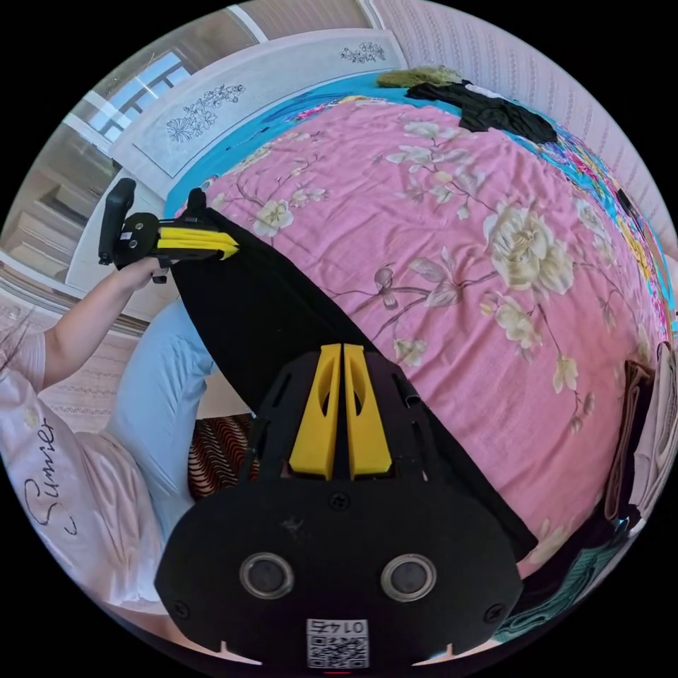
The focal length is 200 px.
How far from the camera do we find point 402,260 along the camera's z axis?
9.40 inches

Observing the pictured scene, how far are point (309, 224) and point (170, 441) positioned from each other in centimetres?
50.3

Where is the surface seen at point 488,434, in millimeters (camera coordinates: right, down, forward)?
(166, 99, 170)

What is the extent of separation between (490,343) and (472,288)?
0.071 meters

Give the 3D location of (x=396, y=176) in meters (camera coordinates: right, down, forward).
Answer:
(0.104, -0.306, 0.273)

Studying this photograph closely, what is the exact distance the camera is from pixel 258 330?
265 mm

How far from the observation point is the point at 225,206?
1.208 feet

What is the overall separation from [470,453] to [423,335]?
14.8cm

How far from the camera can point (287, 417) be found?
0.241 ft

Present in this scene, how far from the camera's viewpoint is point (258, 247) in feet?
0.962

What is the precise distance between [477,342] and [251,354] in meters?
0.287

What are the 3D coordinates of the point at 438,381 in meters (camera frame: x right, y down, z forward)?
(0.111, 0.040, 0.202)

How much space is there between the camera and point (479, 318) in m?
0.196

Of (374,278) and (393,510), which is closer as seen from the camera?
(393,510)

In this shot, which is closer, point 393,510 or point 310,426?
point 393,510

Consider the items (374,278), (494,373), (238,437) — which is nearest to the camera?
(494,373)

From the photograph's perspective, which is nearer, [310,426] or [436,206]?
[310,426]

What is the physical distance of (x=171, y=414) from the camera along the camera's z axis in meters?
0.317

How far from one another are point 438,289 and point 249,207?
0.404 m

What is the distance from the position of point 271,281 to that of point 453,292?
24.8 cm

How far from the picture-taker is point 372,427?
71mm

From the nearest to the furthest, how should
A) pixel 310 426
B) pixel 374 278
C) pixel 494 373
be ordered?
pixel 310 426 < pixel 494 373 < pixel 374 278

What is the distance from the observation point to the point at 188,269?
1.102 feet
